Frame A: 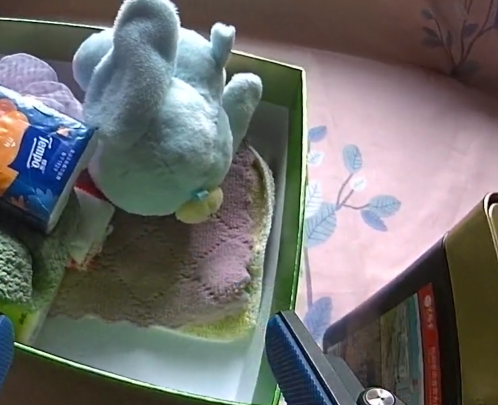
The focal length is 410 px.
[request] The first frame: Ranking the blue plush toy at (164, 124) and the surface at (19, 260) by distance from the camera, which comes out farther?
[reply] the blue plush toy at (164, 124)
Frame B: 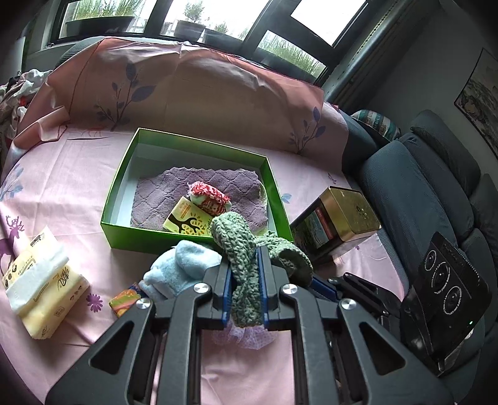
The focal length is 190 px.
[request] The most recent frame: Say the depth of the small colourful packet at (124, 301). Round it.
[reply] 17 centimeters
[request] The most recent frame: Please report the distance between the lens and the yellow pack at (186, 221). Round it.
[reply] 26 centimeters
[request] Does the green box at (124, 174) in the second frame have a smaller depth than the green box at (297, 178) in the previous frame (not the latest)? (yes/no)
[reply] no
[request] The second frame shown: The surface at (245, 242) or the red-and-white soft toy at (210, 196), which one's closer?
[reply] the surface at (245, 242)
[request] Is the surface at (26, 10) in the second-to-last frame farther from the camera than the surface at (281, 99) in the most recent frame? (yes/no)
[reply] no
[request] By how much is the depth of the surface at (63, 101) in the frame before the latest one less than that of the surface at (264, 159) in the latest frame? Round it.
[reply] 19 centimeters
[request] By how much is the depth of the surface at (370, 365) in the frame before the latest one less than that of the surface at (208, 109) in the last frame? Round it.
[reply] 29 centimeters
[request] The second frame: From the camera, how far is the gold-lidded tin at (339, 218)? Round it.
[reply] 27 centimeters
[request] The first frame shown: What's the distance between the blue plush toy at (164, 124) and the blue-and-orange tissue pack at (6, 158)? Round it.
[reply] 7 centimeters
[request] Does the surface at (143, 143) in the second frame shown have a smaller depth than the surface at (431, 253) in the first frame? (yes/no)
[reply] no
